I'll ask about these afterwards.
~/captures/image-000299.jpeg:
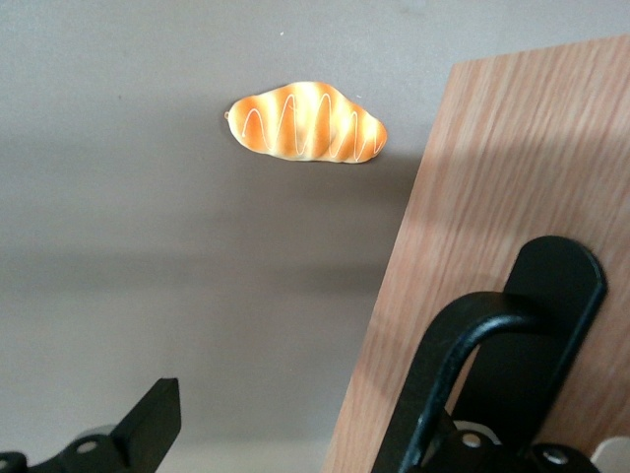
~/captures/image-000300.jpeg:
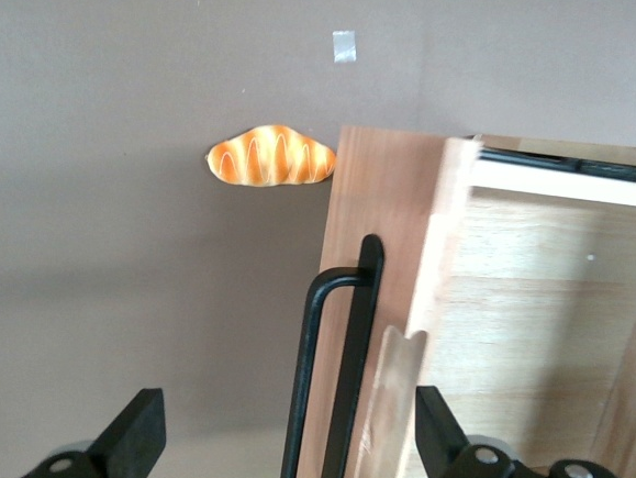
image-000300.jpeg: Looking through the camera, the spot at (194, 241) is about 18.6 in away.
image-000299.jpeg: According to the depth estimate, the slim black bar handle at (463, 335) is 4.4 in from the camera.
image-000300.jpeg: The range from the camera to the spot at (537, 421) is 15.2 in.
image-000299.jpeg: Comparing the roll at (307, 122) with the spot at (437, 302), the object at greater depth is the roll at (307, 122).
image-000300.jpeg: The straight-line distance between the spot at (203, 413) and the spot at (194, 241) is 8.9 in.
